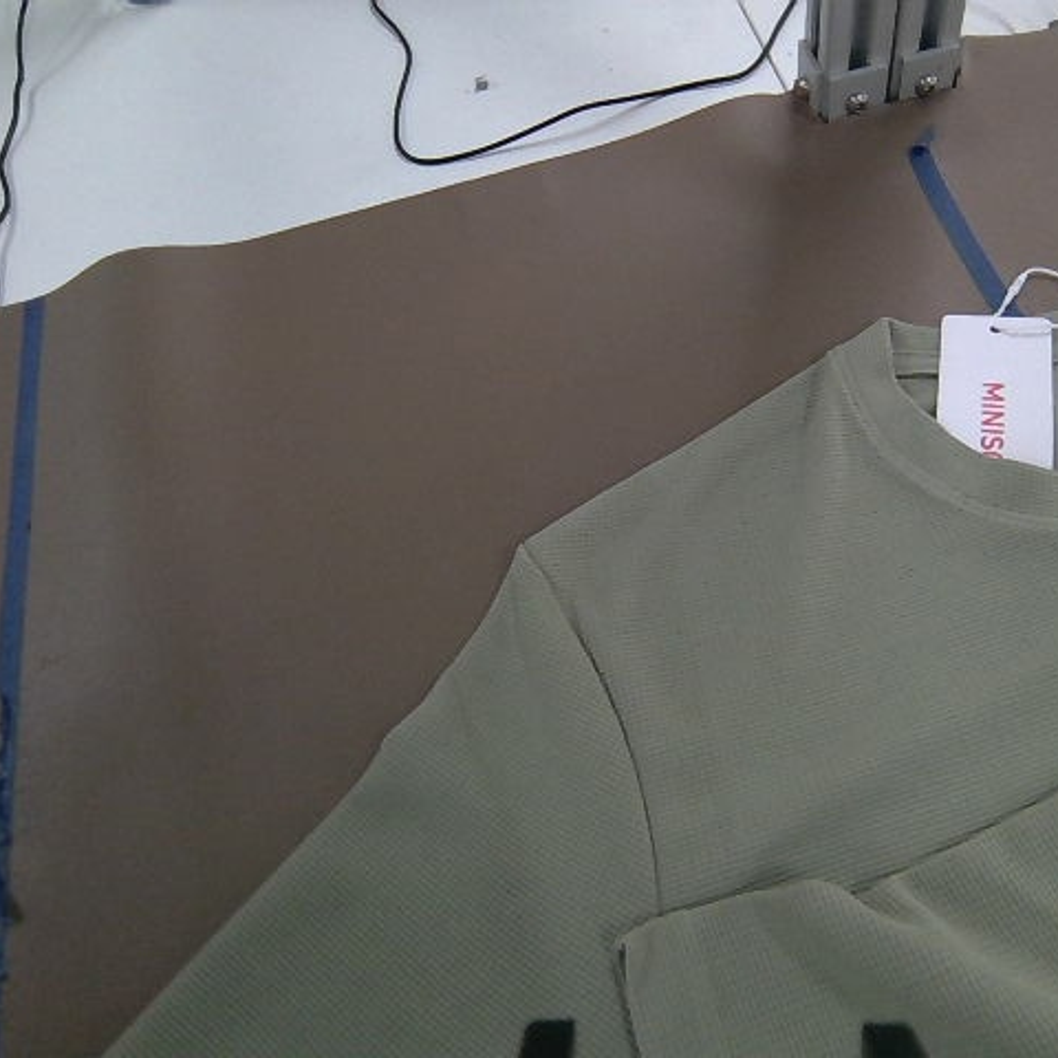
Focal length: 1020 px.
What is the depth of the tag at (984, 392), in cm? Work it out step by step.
Real size ≈ 4.1 cm
Opposite edges: (940, 392), (1052, 392)
Size in pixels = 1052 - 940 = 112 px
Distance = focal length × real size / size in pixels = 1020 × 4.1 / 112 = 37.3 cm
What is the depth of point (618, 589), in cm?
35.5
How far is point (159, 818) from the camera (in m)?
0.336
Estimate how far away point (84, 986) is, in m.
0.312
